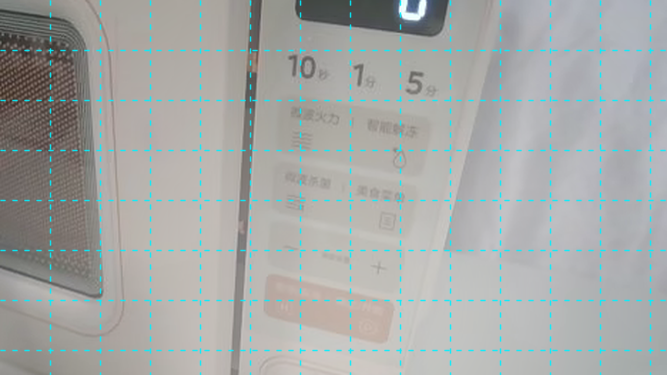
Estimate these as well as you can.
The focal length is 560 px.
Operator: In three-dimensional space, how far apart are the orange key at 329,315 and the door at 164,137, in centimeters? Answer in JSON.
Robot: {"estimate_cm": 10.5}
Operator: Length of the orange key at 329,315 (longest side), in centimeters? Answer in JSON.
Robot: {"estimate_cm": 5.8}
